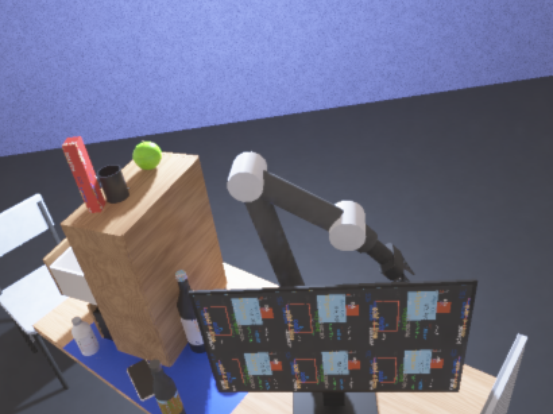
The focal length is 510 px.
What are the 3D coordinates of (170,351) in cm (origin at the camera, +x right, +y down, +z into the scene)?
(-32.0, 43.7, 149.4)

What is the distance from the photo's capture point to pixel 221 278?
1745 mm

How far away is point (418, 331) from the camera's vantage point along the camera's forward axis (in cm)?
114.7

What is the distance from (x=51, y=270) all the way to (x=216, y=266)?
52.5cm

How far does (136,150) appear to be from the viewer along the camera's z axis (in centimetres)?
143.4

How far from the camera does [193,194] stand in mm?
1502

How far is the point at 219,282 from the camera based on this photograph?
173.0cm

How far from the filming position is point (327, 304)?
111.2cm

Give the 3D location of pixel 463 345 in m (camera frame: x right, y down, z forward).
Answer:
(0.415, 0.313, 1.168)

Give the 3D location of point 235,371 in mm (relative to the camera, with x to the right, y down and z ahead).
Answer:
(-105, 418, 1266)

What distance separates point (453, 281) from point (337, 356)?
0.33 m

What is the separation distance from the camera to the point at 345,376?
1.25m

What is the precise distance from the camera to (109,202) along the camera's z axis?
1.35m

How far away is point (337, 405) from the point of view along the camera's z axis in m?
1.34
